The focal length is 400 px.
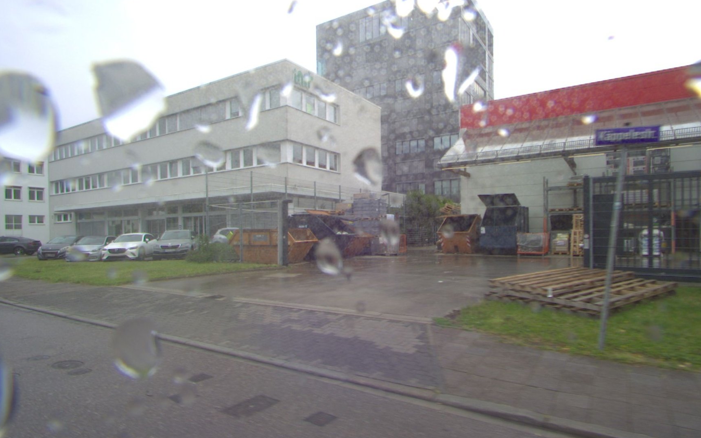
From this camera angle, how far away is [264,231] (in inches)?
666

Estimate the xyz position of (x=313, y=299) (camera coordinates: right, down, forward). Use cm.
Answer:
(-78, 167, 854)

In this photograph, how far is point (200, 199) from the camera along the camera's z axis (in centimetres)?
2931

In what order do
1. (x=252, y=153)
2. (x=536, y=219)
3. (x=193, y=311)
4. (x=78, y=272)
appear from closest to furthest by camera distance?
(x=193, y=311) → (x=78, y=272) → (x=536, y=219) → (x=252, y=153)

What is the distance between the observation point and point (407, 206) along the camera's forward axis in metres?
34.8

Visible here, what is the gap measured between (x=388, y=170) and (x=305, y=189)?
41836mm

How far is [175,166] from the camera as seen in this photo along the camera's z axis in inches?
1379

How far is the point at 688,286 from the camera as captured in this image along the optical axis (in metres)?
8.50

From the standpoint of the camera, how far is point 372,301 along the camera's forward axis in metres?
8.14

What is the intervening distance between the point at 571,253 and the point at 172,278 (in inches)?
667

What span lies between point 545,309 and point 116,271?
46.6 feet

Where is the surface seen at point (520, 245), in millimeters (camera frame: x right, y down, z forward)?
(8327, 1225, 19223)

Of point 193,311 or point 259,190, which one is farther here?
point 259,190

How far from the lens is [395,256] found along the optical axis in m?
21.2

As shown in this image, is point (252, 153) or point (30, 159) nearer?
point (252, 153)

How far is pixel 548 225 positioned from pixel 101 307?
70.8 ft

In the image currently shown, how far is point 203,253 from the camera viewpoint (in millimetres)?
17530

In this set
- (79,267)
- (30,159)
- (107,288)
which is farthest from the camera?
(30,159)

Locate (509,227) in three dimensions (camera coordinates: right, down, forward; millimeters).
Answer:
(7866, 403, 19520)

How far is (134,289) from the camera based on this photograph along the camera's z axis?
11.0m

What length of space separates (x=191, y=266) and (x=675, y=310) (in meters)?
14.3

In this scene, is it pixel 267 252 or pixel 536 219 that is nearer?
pixel 267 252

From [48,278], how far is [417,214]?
26.7m
